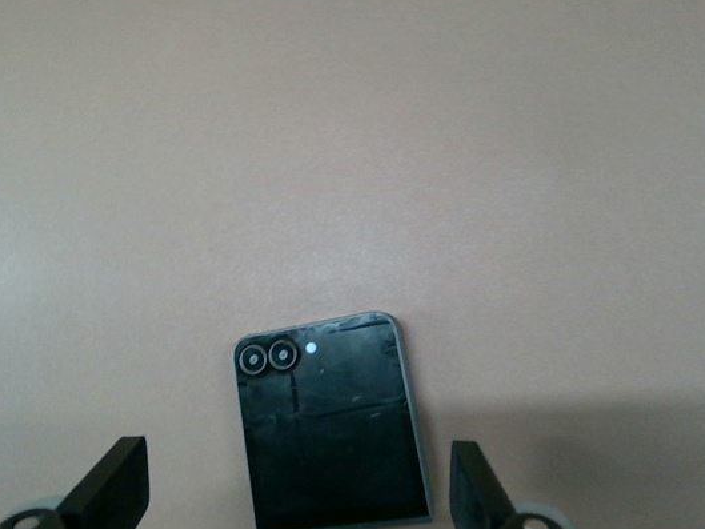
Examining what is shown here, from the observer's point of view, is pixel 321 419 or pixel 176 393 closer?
pixel 321 419

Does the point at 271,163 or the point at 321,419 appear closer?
the point at 321,419

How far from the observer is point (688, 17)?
223 millimetres

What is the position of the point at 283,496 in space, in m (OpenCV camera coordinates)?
(-0.029, 0.097, 0.214)

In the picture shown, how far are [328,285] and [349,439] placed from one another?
6.7cm

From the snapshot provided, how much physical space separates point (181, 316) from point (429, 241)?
12.3 cm

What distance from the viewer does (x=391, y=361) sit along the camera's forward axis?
0.212 metres

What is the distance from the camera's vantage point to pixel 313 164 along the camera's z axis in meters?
0.245

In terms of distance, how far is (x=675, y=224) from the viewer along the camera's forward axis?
0.212 metres

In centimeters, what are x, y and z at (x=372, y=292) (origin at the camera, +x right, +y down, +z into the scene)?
(0.9, 1.2, 23.1)

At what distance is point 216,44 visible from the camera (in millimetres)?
264

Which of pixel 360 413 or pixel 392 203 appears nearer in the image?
pixel 360 413

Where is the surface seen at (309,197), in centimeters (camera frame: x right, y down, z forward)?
(-2.0, -3.1, 24.3)

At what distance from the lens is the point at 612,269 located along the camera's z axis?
214 millimetres

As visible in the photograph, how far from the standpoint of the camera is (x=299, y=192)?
244 millimetres

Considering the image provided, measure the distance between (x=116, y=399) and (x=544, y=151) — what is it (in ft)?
0.754

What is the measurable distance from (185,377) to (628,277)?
0.199 meters

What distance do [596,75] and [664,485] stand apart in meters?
0.170

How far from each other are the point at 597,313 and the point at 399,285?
0.082 meters

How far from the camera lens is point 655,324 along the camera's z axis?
0.683 feet

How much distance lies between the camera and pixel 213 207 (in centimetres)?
25.1
